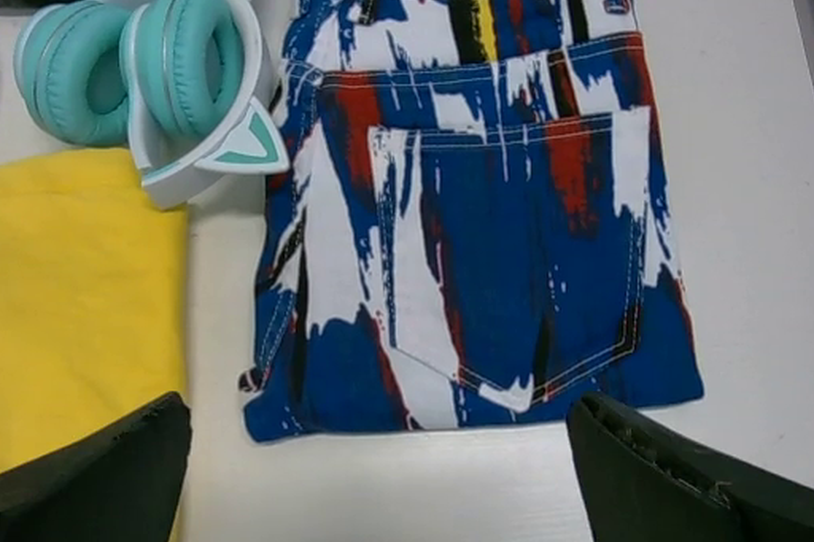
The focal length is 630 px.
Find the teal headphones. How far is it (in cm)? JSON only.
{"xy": [75, 78], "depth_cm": 34.6}
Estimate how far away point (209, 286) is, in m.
0.384
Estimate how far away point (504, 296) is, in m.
0.344
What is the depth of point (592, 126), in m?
0.344
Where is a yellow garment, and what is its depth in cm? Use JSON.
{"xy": [29, 282], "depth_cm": 36.8}
